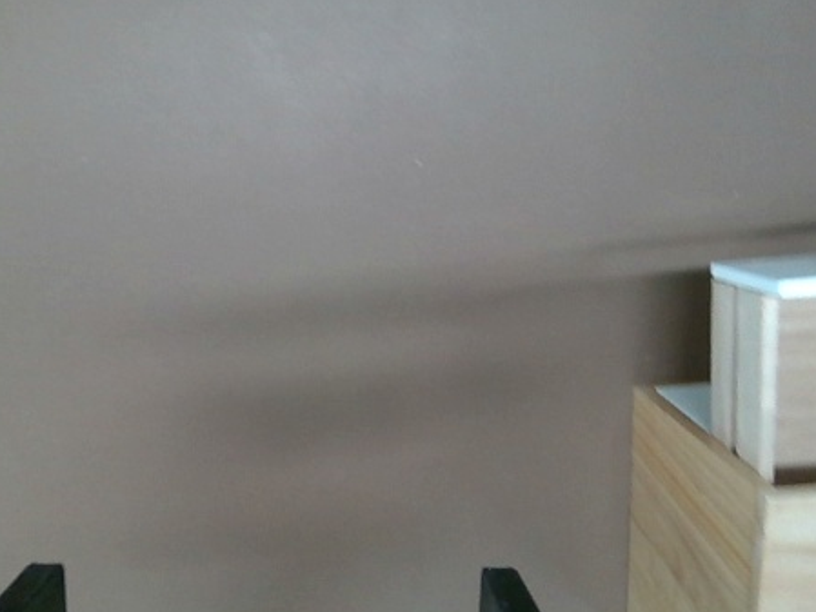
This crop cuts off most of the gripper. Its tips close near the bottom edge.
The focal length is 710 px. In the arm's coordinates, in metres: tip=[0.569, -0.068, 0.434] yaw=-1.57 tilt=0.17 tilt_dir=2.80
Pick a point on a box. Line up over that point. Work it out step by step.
Box: at (800, 325)
Spot straight below the gripper: (336, 264)
Error right in the picture ≈ 0.278 m
Error up in the picture ≈ -0.012 m
Picture right, in the arm's axes = (cos(yaw), sin(yaw)) = (cos(-1.57), sin(-1.57)) = (0.001, -1.000)
Picture up, in the arm's axes = (-sin(yaw), cos(yaw)) = (1.000, 0.001)
Move = error right × picture right + error up × picture up = 0.278 × (0.001, -1.000) + (-0.012) × (1.000, 0.001) = (-0.012, -0.278) m
Target = tip + move = (0.569, -0.068) + (-0.012, -0.278) = (0.557, -0.346) m
Length of the move = √((-0.012)² + (-0.278)²) = 0.278 m
Lined up before moving (within 0.02 m)? 0.278 ≥ 0.02, so no
